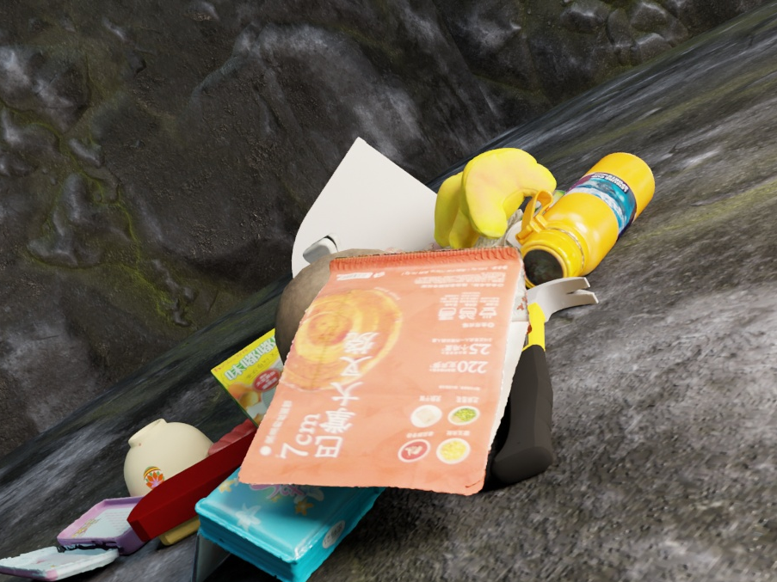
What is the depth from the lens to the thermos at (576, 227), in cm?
84.1
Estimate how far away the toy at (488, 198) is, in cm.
93.9
